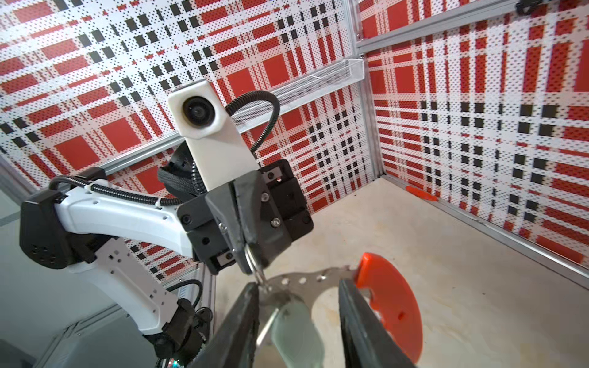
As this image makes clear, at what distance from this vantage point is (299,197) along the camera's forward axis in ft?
0.627

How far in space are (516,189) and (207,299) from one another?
849 millimetres

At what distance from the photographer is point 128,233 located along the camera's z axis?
291mm

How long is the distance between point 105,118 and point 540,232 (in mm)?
1100

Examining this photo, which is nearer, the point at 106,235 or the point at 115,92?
the point at 106,235

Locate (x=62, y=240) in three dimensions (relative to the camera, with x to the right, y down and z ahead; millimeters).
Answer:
(-329, 79, 288)

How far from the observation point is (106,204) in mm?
290

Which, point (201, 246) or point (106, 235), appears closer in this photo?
point (201, 246)

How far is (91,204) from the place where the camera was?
0.285 metres

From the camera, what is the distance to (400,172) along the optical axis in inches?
31.50

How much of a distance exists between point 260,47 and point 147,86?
0.331 m

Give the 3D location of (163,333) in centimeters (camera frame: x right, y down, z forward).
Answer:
(-26.1, 28.0, 39.9)

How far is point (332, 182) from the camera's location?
86.1cm

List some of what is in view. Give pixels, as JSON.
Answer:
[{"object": "keys", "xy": [266, 321]}, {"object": "orange grip", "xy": [389, 306]}, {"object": "keyring", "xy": [253, 264]}]

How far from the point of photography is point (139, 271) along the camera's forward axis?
382mm

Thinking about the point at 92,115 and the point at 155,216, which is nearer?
the point at 155,216

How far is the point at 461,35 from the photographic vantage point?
1.399 feet

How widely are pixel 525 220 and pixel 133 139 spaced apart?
1.029m
